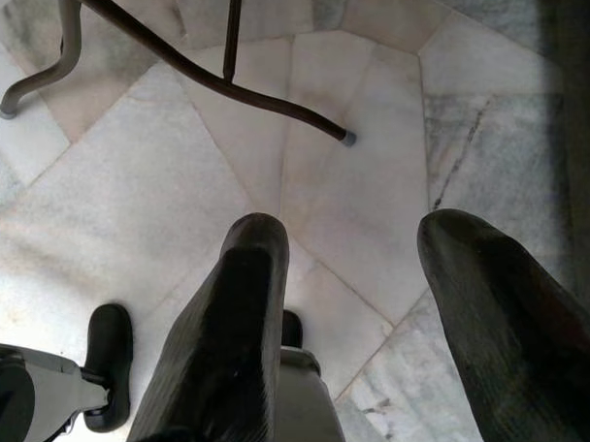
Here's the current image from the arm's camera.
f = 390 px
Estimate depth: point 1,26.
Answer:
Around 73.5 cm
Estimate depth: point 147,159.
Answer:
Around 68.5 cm
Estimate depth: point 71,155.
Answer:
Around 69.2 cm
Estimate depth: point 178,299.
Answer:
Around 64.6 cm
